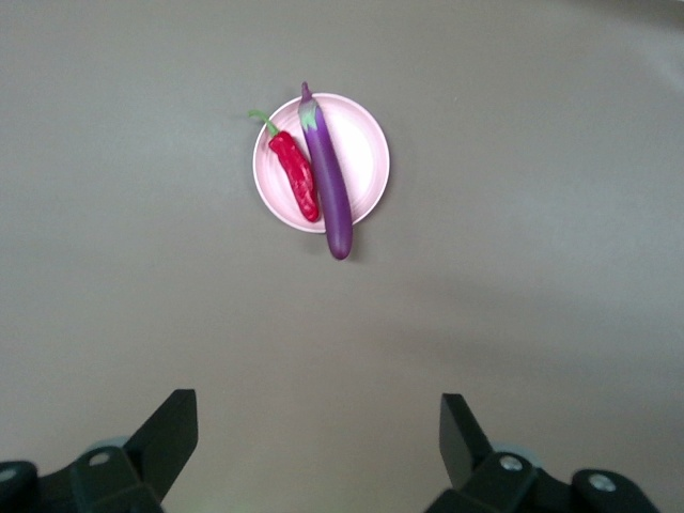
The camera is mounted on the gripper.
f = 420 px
Question: How long is the long glossy purple eggplant at (333, 195) at its longest point? Use a full sentence.
Answer: Measured along its longest side, the long glossy purple eggplant at (333, 195) is about 10 inches.

Question: depth of the chili at (295, 165)
Use a full sentence.
Answer: The image puts the chili at (295, 165) at a depth of 23 inches.

Question: Does the long glossy purple eggplant at (333, 195) fit in 2 inches of space side to side? (Y/N)
Answer: Y

